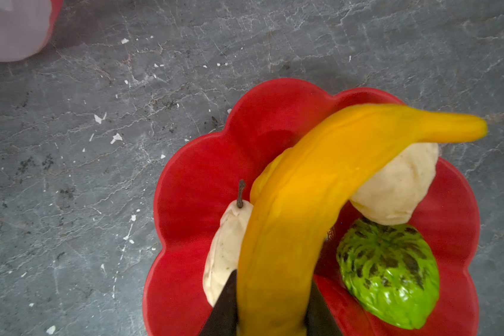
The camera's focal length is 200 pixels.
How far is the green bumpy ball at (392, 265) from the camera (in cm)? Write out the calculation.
Actual span: about 6.8 cm
Edges: (366, 309), (415, 228)
Apparent span = sqrt((415 - 366)^2 + (309 - 228)^2) = 95 px
Depth = focal length * actual span / apparent span = 200 * 6.8 / 95 = 14.3 cm
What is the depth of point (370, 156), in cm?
7.1
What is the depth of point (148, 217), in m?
0.190
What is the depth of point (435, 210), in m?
0.172
